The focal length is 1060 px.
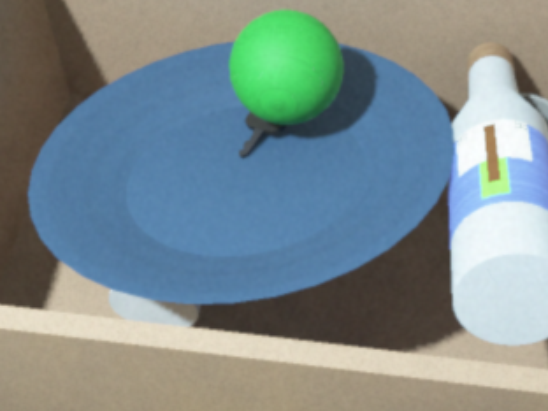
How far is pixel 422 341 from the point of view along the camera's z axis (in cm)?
67.3

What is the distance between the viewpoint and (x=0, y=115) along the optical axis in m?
0.679

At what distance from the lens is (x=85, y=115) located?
0.668 m

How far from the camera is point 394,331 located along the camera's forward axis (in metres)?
0.678

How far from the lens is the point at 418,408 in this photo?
49.9 centimetres

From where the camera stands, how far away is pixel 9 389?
55.2cm

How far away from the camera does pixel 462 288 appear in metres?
0.509

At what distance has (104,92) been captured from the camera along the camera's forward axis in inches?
26.87

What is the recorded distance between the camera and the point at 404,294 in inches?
27.33
